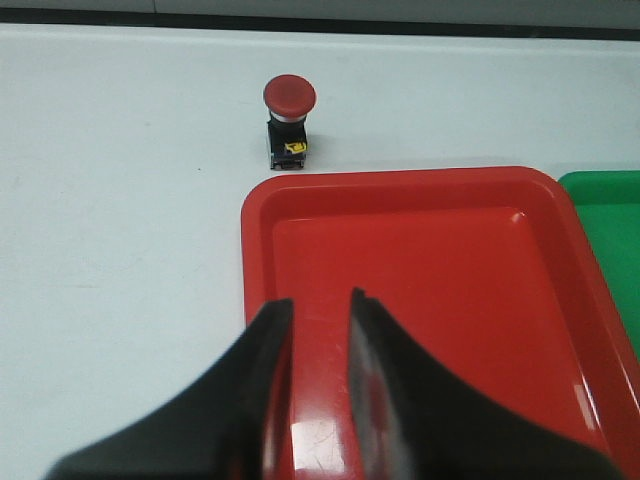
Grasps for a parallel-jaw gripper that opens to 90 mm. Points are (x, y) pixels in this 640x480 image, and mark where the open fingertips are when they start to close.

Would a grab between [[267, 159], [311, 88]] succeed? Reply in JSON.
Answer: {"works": true}

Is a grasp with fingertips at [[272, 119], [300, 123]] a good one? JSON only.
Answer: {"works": false, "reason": "too_narrow"}

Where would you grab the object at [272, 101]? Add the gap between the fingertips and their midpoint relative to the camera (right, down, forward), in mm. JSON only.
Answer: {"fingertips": [[248, 117], [324, 125]], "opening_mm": 60, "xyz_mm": [-26, -75, 381]}

